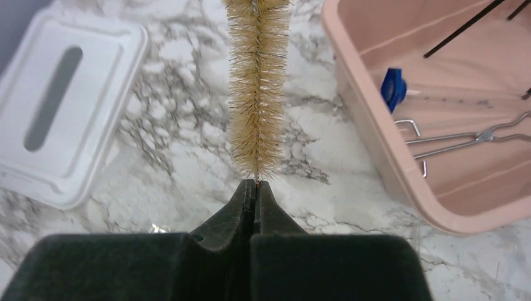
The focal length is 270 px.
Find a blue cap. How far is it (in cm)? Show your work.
Position in the image: (393, 90)
Endpoints: (393, 68), (393, 110)
Size in the image = 110 - 68 = 42 px
Physical size: about 4.6 cm
Distance = focal length * physical size / size in the image = 270 * 4.6 / 42 = 29.6 cm
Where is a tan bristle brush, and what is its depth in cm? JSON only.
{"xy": [258, 17], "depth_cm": 10.8}
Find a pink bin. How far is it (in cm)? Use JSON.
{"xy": [471, 197], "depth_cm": 30.1}
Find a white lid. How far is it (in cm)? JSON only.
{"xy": [67, 78], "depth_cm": 40.5}
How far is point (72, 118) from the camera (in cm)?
39.1
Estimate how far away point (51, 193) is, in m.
0.374
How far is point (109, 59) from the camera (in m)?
0.404
